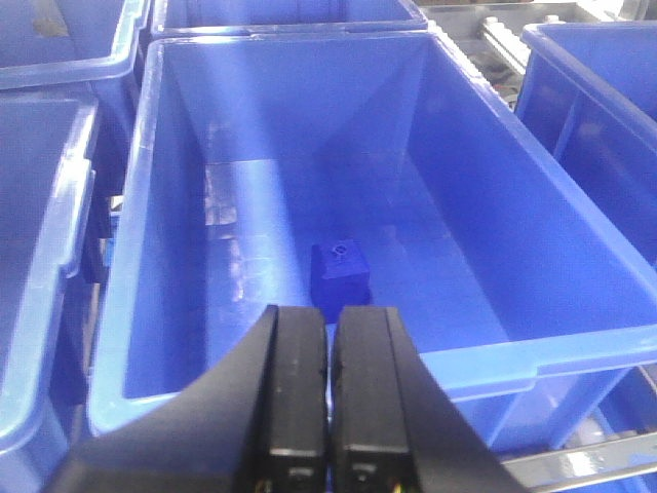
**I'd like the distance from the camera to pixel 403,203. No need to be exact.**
about 0.64 m

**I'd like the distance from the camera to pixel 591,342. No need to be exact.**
about 0.30 m

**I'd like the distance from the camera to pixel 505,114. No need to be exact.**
about 0.49 m

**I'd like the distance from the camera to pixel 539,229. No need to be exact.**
about 0.43 m

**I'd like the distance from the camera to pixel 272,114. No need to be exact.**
about 0.66 m

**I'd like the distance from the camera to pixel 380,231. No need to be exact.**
about 0.60 m

